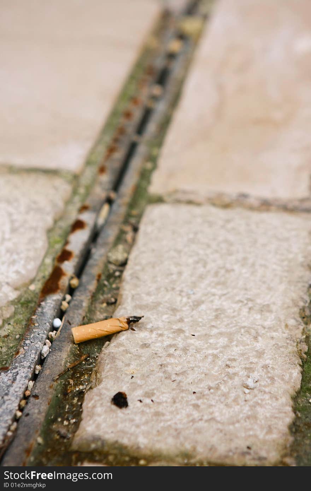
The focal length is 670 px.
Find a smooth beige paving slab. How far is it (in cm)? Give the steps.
Position in the image: (206, 338)
Edges: (160, 459), (249, 212)
Span in pixels = √((249 − 160)² + (459 − 212)²) = 263 px
Actual span ≈ 10.7 cm
Distance from the camera = focal length × actual span / span in pixels = 670 × 10.7 / 263 = 27.3 cm
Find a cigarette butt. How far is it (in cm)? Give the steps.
Position in the image: (102, 328)
Edges: (73, 336), (143, 316)
Span in pixels = √((143 − 73)² + (336 − 316)²) = 73 px
Actual span ≈ 3.0 cm
Distance from the camera = focal length × actual span / span in pixels = 670 × 3.0 / 73 = 27.5 cm
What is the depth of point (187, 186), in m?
0.350
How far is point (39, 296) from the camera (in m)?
0.292
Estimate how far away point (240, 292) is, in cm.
29.0
